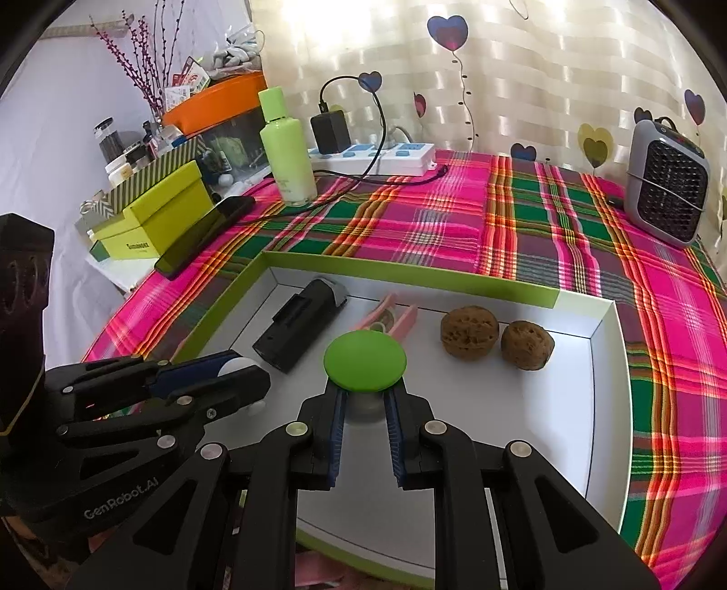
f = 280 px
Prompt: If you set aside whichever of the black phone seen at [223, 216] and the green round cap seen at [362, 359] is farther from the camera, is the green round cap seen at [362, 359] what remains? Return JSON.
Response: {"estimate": "yes"}

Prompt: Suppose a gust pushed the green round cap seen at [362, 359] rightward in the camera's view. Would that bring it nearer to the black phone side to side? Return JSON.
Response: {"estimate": "no"}

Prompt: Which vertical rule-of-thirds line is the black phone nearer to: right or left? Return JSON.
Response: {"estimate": "left"}

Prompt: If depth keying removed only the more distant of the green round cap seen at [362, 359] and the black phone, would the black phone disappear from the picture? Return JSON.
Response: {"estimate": "yes"}

